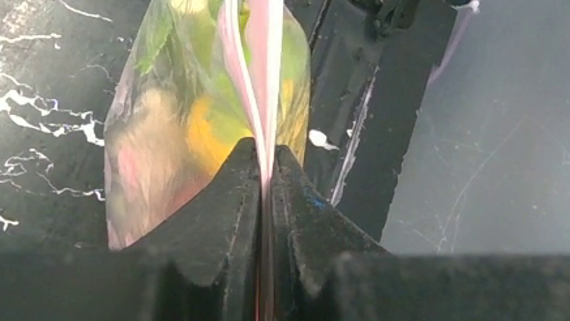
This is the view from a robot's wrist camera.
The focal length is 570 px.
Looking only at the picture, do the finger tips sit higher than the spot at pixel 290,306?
Yes.
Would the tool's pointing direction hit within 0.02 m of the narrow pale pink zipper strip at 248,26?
no
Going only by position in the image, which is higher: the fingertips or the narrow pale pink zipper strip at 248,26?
In the image, the narrow pale pink zipper strip at 248,26 appears higher than the fingertips.
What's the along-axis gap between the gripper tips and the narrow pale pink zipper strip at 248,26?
For the fingertips to be even with the narrow pale pink zipper strip at 248,26, the arm must advance 0.010 m.
